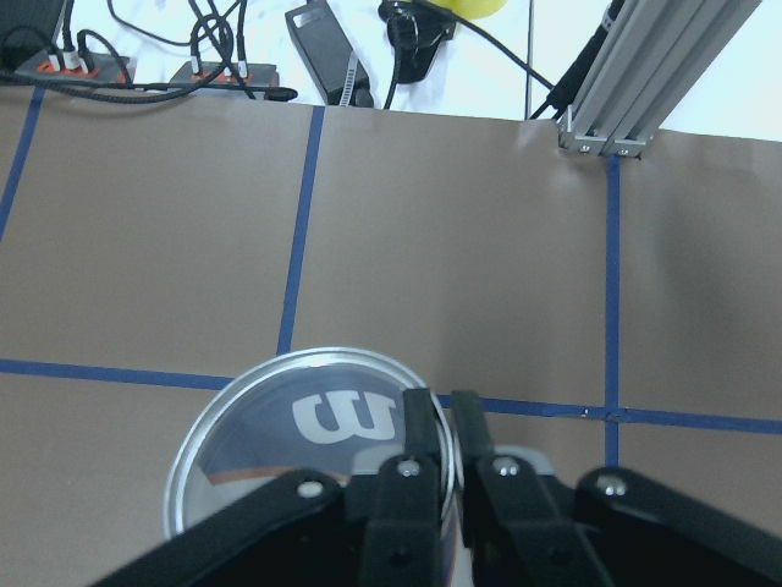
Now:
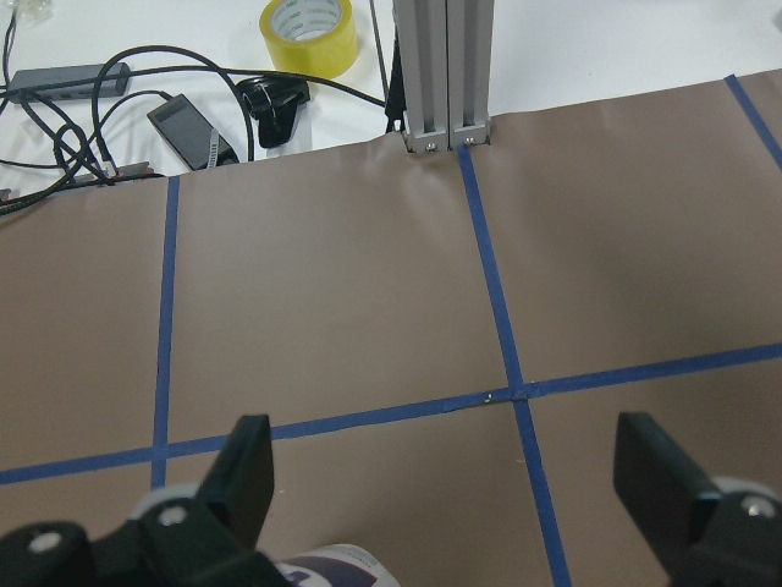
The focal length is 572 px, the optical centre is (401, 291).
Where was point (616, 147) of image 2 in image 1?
[759, 195]
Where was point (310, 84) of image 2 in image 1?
[457, 25]
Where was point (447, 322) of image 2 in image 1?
[562, 330]
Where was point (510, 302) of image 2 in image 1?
[623, 327]
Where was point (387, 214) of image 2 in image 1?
[525, 206]
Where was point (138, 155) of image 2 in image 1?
[265, 54]
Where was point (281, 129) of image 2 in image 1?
[417, 65]
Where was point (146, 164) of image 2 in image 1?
[273, 67]
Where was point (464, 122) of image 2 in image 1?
[628, 136]
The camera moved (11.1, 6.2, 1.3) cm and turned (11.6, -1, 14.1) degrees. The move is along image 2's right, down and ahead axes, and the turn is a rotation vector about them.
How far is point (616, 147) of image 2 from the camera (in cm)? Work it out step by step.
Match in image 1: (759, 195)
Lens distortion: small
With the camera's turn undone = (759, 195) rotated by (-11.6, 1, -14.1) degrees = (743, 226)
Parallax in x = 743 - 616 = 127 px
Pixels from centre = 743 - 401 = 342 px
Depth = (focal length * move right - pixels from centre * move ahead) / parallax = (572 * 11.1 - 342 * 1.3) / 127 = (6349.2 - 444.6) / 127 = 5904.6 / 127 = 46.5 cm
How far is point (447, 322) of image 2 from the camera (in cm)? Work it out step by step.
Match in image 1: (562, 330)
Lens distortion: small
With the camera's turn undone = (562, 330) rotated by (-11.6, 1, -14.1) degrees = (597, 405)
Parallax in x = 597 - 447 = 150 px
Pixels from centre = 597 - 401 = 196 px
Depth = (focal length * move right - pixels from centre * move ahead) / parallax = (572 * 11.1 - 196 * 1.3) / 150 = (6349.2 - 254.8) / 150 = 6094.4 / 150 = 40.6 cm
